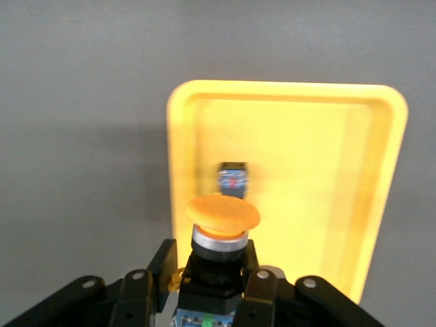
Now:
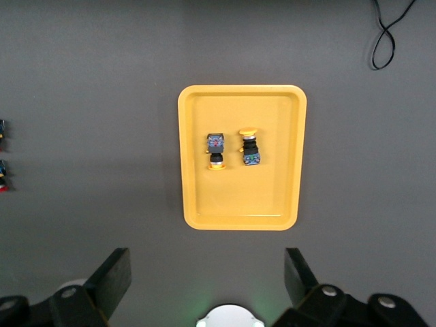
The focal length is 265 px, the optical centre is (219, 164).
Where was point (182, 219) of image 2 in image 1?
hidden
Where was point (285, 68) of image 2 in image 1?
[368, 52]
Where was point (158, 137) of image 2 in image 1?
[138, 164]
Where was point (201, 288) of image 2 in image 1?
out of view
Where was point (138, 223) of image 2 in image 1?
hidden
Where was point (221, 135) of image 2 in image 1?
[244, 167]
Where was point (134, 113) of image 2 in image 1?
[99, 123]
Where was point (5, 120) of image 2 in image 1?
out of view
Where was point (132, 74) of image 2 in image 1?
[93, 56]
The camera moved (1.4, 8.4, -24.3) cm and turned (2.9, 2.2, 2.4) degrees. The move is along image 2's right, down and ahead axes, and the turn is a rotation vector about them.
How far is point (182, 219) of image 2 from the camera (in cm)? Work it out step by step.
Same point in image 1: hidden, so can't triangulate
Depth by eye ≈ 66.1 cm
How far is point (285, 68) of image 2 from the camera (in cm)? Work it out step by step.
Same point in image 1: (368, 52)
Lens distortion: small
Without the rotation = (368, 52) rotated by (-2.9, -2.2, -2.4) degrees = (348, 64)
Parallax in x = 348 - 285 = 63 px
Pixels from centre = 348 - 219 = 129 px
Depth = (focal length · move right - pixels from centre · move ahead) / parallax = (265 · 1.4 - 129 · (-24.3)) / 63 = (371 - (-3134.7)) / 63 = 3505.7 / 63 = 55.6 cm
